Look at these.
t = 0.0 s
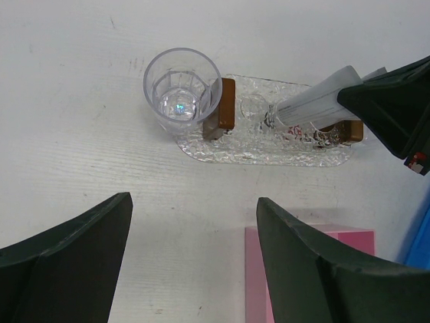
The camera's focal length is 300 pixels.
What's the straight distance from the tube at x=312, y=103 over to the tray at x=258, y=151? 13.3 centimeters
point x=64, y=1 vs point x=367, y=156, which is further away point x=367, y=156
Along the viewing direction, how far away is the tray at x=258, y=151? 43.1 centimeters
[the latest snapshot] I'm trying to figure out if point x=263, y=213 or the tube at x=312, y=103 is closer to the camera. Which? point x=263, y=213
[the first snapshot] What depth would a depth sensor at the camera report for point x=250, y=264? 38.9 centimeters
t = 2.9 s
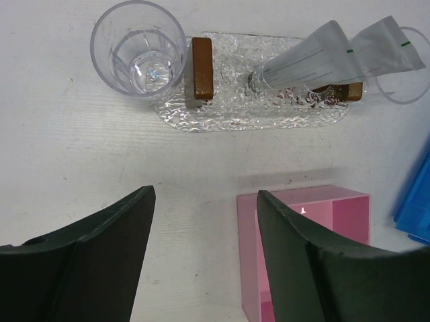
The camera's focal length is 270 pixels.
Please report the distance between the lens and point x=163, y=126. 32.9 centimeters
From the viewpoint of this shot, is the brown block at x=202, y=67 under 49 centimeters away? yes
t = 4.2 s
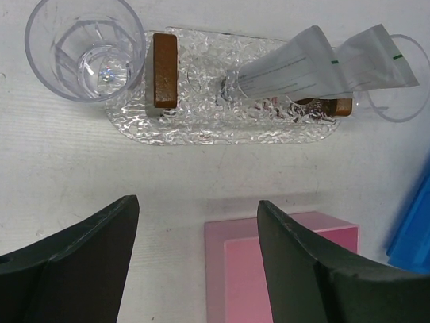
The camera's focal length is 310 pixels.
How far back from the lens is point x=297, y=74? 21.3 centimeters
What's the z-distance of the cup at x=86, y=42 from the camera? 29.6 centimeters
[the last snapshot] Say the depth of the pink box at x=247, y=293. 36.5 centimeters
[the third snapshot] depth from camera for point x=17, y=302 5.6 centimeters
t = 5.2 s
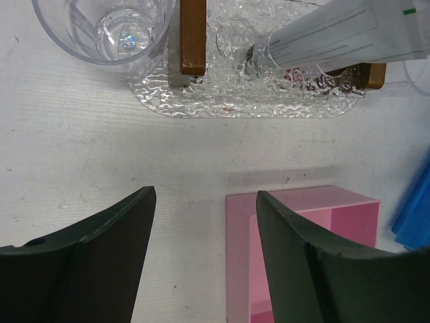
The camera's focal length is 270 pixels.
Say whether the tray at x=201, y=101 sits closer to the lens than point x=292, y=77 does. no
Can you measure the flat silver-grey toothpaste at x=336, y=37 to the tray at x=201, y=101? 14.7 centimeters
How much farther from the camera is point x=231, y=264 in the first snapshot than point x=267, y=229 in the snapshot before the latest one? 28.1 centimeters
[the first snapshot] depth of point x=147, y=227 38.2 centimeters
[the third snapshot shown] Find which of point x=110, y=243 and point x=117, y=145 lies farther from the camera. point x=117, y=145
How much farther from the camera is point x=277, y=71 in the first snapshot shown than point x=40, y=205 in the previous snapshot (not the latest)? 15.8 centimeters
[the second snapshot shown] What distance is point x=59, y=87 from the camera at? 30.1 centimeters
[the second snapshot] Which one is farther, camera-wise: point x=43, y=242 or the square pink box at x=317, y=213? the square pink box at x=317, y=213
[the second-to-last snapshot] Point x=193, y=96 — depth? 33.2 centimeters
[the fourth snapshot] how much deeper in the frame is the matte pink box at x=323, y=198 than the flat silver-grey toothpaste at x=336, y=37 12.8 centimeters
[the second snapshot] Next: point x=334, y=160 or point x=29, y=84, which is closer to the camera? point x=29, y=84
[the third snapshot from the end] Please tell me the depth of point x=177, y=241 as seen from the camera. 34.6 centimeters
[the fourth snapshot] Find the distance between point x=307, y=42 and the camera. 17.8 centimeters
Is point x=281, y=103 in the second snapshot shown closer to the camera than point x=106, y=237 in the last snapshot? no
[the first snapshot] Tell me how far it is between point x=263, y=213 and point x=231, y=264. 29.6 centimeters
